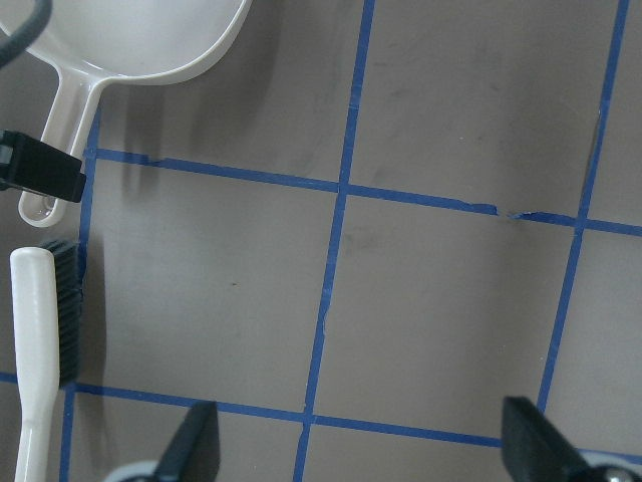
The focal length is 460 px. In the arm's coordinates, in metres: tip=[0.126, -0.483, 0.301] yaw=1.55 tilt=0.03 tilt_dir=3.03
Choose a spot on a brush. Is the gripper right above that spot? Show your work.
Brush: at (45, 283)
Spot straight below the gripper: (335, 280)
Error right in the picture ≈ -0.255 m
Error up in the picture ≈ 0.010 m
Picture right, in the arm's axes = (cos(yaw), sin(yaw)) = (cos(1.55), sin(1.55)) = (0.021, 1.000)
Picture up, in the arm's axes = (-sin(yaw), cos(yaw)) = (-1.000, 0.021)
Move = error right × picture right + error up × picture up = -0.255 × (0.021, 1.000) + 0.010 × (-1.000, 0.021) = (-0.015, -0.255) m
New position = tip + move = (0.126, -0.483) + (-0.015, -0.255) = (0.111, -0.738) m
Length of the move = √((-0.015)² + (-0.255)²) = 0.255 m
Lined up (within 0.02 m)? 0.255 ≥ 0.02, so no
